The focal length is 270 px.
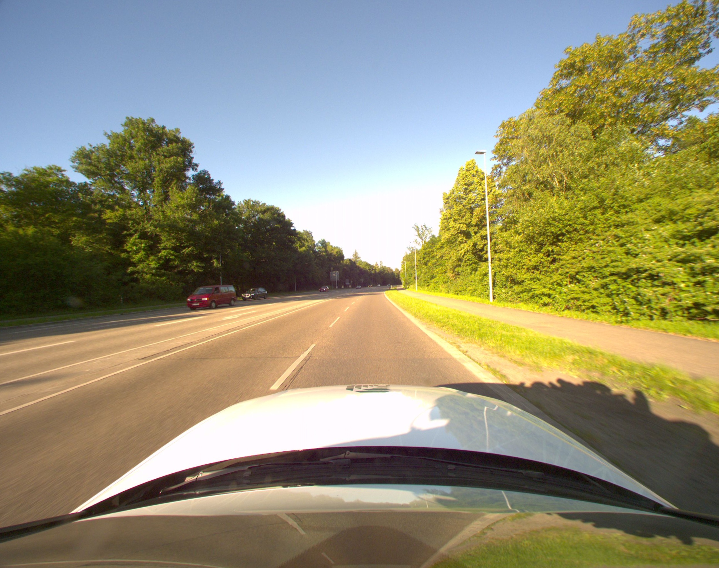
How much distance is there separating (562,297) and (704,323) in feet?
13.9

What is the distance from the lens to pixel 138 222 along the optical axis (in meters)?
31.4

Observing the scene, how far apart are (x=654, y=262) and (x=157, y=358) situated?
13.2 metres

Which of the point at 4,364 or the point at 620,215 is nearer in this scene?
the point at 4,364

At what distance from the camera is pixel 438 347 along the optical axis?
6.56 m

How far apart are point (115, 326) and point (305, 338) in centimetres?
1059

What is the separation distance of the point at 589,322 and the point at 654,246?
9.29ft

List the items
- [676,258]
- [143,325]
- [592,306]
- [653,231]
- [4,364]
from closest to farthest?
1. [4,364]
2. [676,258]
3. [653,231]
4. [592,306]
5. [143,325]

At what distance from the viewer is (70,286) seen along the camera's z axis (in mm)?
21870

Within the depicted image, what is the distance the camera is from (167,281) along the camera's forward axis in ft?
106

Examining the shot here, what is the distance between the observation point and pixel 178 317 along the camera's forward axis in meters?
14.9

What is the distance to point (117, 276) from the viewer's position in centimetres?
2652

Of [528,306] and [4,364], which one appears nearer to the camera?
[4,364]

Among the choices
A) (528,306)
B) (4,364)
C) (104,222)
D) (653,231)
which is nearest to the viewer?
(4,364)

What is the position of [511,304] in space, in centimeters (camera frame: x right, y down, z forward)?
(847, 123, 1550)

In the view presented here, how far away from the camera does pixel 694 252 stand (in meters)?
6.60

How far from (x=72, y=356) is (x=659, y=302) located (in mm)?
15313

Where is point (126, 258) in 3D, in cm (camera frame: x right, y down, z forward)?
(-2771, -271, 3132)

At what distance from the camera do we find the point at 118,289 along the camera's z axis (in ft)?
90.9

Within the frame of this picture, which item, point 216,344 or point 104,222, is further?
point 104,222

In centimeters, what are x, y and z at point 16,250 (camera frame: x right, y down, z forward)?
(-2475, -224, 1911)

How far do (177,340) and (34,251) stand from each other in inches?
913

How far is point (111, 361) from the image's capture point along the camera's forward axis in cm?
565
